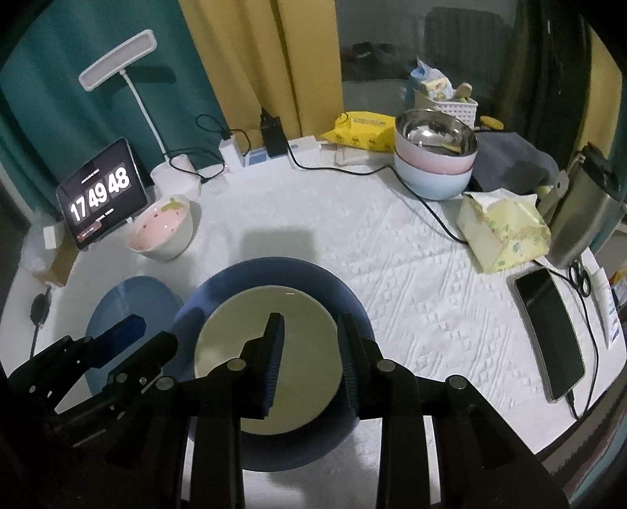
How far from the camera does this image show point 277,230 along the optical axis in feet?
1.097

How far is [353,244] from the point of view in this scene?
29.6cm

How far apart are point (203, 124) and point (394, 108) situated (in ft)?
1.821

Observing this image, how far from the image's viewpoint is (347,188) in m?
0.365

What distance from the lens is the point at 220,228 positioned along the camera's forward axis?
1.169 ft

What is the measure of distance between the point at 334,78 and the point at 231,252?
34.6 cm

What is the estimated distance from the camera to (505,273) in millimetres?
224

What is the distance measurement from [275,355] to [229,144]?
38.3 centimetres

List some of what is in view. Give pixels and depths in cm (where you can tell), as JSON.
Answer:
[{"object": "light blue plate", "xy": [129, 302], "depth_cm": 26.3}, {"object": "tissue pack", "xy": [504, 231], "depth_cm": 19.5}, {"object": "phone", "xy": [549, 337]}, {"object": "cream plate", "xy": [305, 352], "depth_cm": 16.8}, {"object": "dark blue plate", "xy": [274, 274], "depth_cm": 20.1}, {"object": "steel flask", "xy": [584, 212]}]

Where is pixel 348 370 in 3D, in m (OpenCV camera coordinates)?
(0.015, 0.045, 0.086)

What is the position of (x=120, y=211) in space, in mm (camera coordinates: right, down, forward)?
(-417, -94, 401)

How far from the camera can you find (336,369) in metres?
0.149

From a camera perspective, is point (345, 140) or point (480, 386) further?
point (345, 140)

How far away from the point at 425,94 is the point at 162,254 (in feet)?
1.611

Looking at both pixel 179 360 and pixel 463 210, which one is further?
pixel 463 210

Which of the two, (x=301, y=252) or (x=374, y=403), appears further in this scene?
(x=301, y=252)

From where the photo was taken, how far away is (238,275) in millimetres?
202

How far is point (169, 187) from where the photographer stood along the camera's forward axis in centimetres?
41.3
